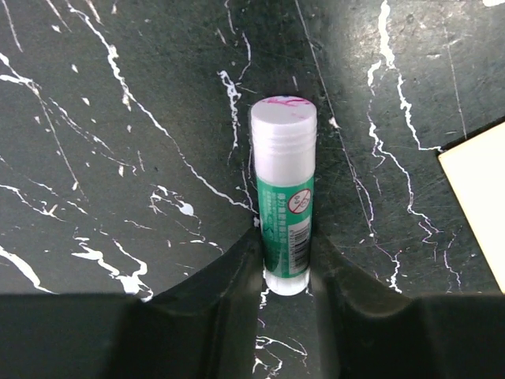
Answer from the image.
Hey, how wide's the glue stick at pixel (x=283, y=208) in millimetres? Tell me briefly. 18 mm
